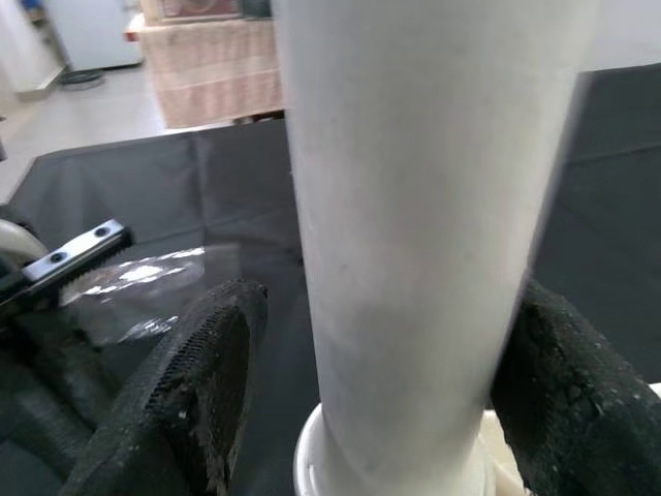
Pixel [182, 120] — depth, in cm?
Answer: 82.3
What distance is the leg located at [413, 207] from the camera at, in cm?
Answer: 5.1
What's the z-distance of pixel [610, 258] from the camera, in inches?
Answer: 10.6
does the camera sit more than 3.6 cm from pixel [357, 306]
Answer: yes
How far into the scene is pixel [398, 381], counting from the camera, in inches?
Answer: 2.7
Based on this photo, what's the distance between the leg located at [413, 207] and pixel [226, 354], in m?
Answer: 0.043
